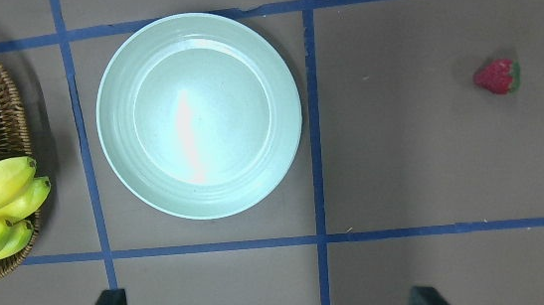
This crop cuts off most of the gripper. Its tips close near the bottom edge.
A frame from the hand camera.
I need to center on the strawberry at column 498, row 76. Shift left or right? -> Right for the strawberry at column 498, row 76.
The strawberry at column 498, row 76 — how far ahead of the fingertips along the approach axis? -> The strawberry at column 498, row 76: 0.276 meters.
